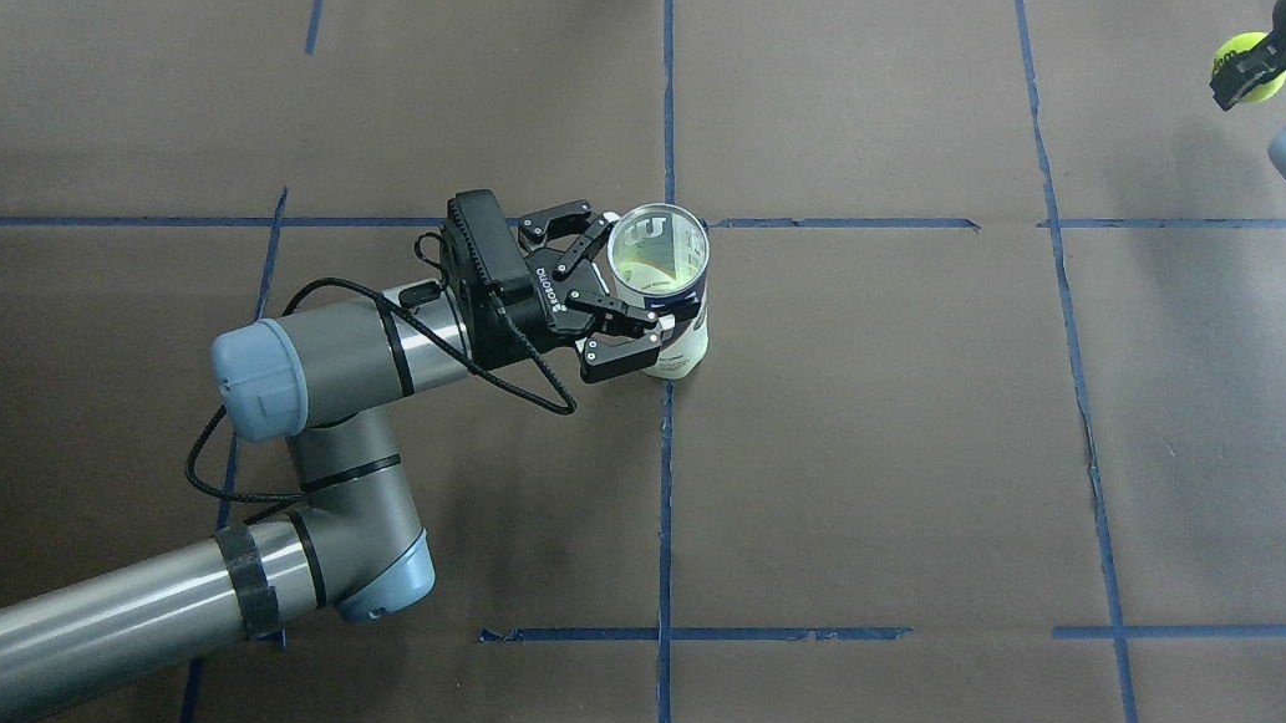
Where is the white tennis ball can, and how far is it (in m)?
(660, 253), 0.740 m
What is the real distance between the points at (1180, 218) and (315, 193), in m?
0.895
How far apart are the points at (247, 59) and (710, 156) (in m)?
0.530
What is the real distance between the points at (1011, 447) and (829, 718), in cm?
29.7
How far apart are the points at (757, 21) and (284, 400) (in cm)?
67.5
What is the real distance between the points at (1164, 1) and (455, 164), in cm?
82.3
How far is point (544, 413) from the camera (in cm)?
82.3
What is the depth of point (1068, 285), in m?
0.874
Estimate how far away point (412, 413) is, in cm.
82.4
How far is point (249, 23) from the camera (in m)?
0.981
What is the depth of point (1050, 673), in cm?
74.8
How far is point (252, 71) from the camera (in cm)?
96.2
